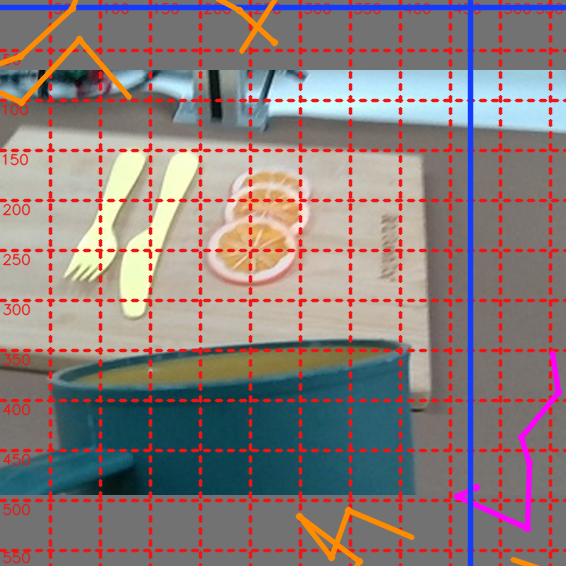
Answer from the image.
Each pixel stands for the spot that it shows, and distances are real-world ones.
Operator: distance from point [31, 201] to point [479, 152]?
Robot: roughly 13.9 in
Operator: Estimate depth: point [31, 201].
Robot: roughly 18.1 in
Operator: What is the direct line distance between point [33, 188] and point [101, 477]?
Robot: roughly 16.1 in
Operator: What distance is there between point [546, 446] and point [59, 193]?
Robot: roughly 14.1 in
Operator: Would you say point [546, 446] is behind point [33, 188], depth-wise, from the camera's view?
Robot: no
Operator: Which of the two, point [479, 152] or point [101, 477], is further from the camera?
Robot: point [479, 152]
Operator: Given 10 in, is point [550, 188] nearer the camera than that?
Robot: no
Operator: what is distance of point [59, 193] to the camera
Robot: roughly 18.3 in
